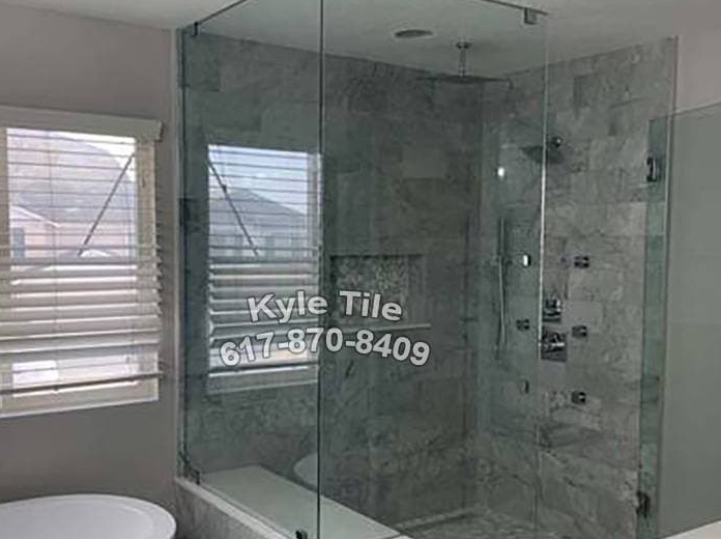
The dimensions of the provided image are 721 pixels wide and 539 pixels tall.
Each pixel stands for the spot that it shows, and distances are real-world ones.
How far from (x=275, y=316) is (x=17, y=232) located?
114 cm

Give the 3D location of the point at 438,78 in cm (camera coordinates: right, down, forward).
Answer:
(38, -93, 387)

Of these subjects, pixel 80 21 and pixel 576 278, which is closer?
pixel 80 21

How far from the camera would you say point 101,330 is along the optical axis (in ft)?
11.2

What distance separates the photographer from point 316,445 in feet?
11.2

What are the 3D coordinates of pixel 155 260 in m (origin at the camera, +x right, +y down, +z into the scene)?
(-0.94, -0.04, 3.54)

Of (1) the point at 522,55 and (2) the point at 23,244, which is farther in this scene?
(1) the point at 522,55

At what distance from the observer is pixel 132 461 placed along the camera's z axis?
3.51 meters

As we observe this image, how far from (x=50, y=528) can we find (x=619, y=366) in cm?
276

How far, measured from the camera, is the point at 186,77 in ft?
11.7

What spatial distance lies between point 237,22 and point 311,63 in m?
0.36

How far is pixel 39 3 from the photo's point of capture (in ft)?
10.2

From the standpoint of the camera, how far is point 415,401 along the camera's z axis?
13.0ft

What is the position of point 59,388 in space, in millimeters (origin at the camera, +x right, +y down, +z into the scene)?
(-1302, 513, 3305)

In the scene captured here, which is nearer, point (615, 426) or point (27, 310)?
point (27, 310)

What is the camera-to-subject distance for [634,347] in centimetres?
389

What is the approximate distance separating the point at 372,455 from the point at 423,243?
1085 millimetres

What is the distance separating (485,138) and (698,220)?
1.09 metres

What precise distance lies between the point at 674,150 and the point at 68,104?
2742mm

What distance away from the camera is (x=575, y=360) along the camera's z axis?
13.6 ft

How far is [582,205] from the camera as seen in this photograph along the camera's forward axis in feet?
13.5
